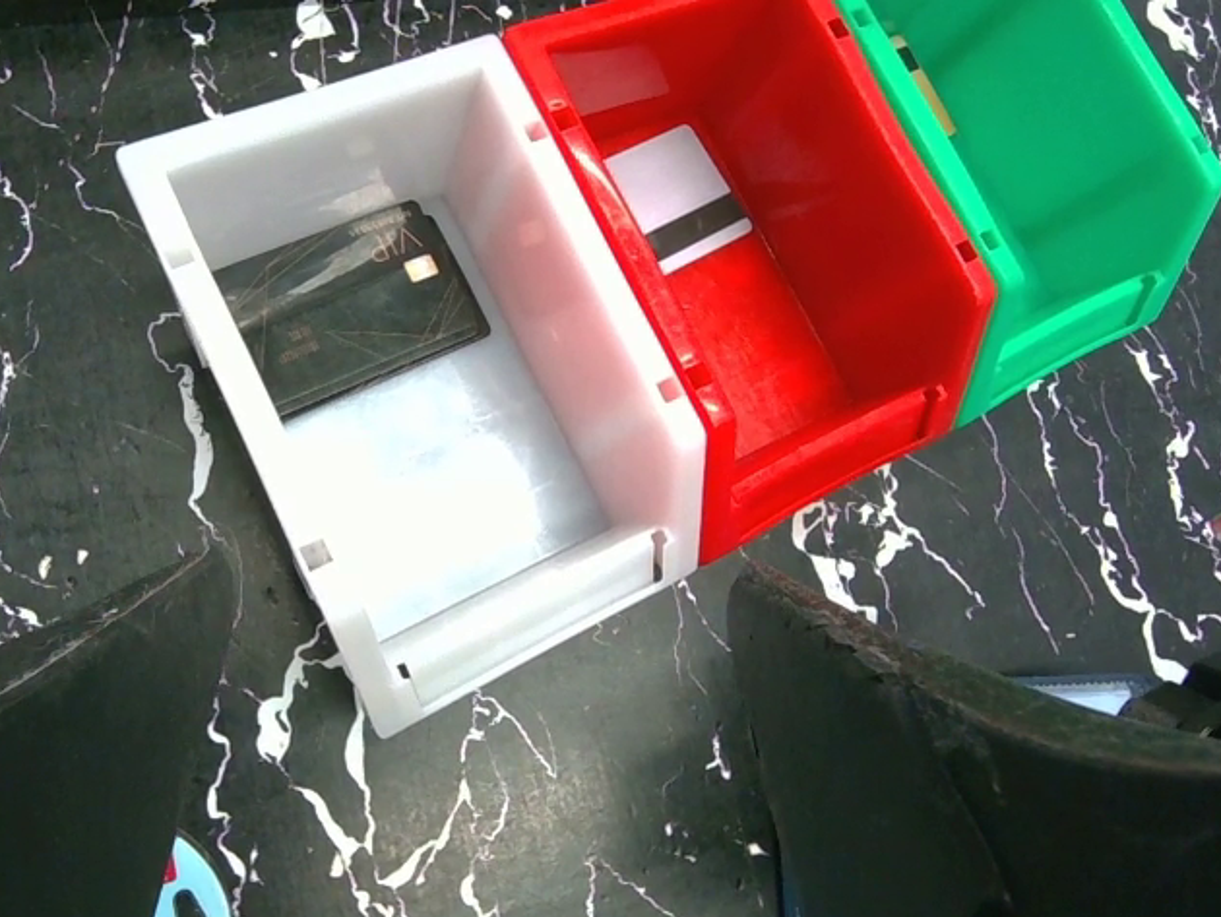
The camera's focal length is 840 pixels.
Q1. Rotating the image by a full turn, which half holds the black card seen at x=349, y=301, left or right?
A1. left

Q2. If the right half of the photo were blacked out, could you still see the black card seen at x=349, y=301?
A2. yes

